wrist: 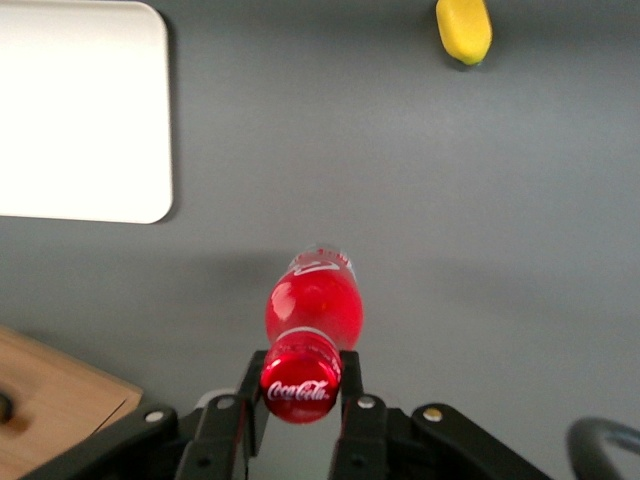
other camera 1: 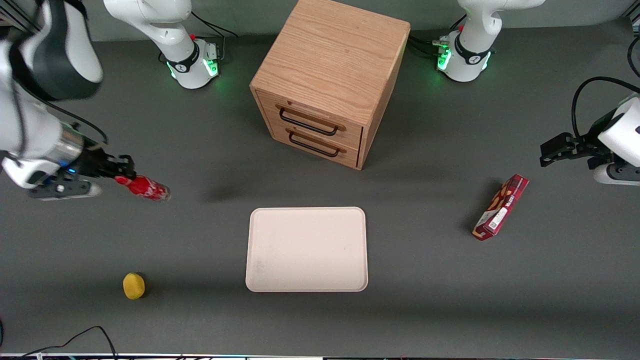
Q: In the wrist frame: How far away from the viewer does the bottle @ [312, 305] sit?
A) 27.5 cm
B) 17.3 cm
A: B) 17.3 cm
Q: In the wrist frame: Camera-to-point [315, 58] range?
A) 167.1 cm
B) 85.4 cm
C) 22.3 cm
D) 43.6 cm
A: D) 43.6 cm
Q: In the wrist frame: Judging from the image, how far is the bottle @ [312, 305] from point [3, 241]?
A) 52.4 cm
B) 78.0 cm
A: A) 52.4 cm
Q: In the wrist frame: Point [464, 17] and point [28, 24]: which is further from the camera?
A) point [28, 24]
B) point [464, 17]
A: A) point [28, 24]
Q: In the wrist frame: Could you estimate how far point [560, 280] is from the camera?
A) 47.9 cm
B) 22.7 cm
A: A) 47.9 cm
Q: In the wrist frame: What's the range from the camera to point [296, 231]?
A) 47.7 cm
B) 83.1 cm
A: A) 47.7 cm
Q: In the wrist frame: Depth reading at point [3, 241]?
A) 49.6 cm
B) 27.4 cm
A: A) 49.6 cm
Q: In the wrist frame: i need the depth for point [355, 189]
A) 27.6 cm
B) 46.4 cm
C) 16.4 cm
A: B) 46.4 cm
